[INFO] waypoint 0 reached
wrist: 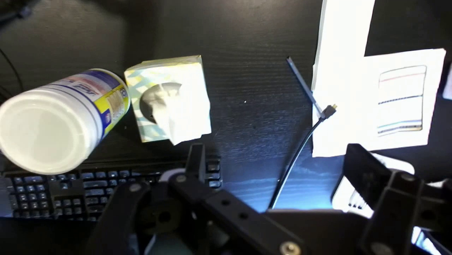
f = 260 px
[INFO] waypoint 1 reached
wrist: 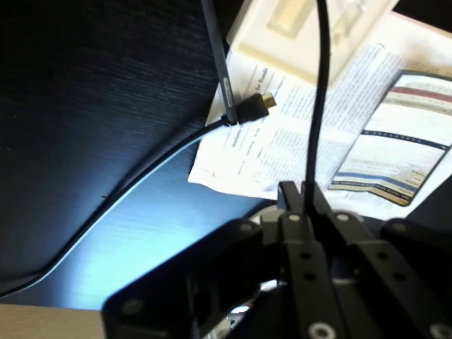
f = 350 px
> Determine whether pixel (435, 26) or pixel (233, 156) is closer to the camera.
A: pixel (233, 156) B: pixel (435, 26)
B
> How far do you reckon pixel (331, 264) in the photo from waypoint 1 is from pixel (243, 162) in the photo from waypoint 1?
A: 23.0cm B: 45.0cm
A
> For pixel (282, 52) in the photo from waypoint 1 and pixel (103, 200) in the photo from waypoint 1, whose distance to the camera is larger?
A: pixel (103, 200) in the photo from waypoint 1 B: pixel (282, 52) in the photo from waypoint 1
A
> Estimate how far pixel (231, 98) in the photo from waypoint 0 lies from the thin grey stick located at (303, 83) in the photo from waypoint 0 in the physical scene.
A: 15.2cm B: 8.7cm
A
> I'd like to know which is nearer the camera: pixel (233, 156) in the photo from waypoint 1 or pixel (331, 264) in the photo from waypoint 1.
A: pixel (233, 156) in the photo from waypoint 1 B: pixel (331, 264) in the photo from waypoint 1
B
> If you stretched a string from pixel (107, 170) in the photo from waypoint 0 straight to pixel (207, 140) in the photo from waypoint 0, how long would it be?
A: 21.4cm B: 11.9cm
A
